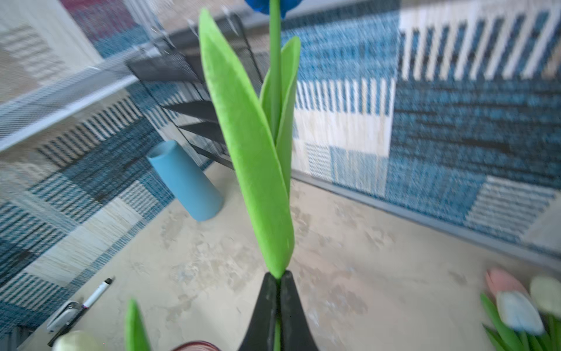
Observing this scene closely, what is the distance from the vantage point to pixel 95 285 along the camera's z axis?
534mm

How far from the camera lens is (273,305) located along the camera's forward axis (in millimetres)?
72

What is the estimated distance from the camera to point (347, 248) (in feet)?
1.310

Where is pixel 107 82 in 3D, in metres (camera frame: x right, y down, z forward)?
(-0.441, -0.220, 0.512)

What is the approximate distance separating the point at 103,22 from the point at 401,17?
686mm

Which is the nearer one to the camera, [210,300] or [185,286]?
[210,300]

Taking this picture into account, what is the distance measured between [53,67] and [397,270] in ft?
2.784

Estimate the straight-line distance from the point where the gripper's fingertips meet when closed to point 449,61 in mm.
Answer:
324

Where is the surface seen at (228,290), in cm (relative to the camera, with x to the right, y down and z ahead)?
(-10.2, 23.0, 41.5)

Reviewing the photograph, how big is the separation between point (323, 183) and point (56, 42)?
723 millimetres

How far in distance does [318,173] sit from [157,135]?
1.786 ft

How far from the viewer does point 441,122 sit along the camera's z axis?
298mm

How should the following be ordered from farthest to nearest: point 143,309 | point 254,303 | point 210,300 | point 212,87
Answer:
point 143,309 → point 210,300 → point 254,303 → point 212,87

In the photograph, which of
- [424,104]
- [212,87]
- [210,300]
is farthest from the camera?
[210,300]

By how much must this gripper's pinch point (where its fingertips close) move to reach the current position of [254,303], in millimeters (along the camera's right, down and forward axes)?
(-44, 186, 289)

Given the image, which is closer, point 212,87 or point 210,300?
point 212,87

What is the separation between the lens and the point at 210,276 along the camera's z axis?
44.9 cm

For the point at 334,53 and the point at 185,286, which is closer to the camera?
the point at 334,53

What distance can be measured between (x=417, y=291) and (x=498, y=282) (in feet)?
0.333

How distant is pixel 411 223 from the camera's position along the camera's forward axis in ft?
1.295

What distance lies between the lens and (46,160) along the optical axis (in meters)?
0.494

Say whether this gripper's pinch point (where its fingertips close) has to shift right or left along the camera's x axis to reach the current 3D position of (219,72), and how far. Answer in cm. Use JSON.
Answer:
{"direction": "left", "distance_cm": 1.8}

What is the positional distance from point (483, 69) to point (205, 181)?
54.8 centimetres

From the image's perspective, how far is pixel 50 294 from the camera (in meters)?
0.563

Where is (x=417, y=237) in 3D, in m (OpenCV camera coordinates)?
(0.266, 0.114, 0.374)

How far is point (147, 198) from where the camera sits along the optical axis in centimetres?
69.4

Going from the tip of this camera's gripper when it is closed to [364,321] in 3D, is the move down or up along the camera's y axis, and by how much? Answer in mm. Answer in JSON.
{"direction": "down", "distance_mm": 171}
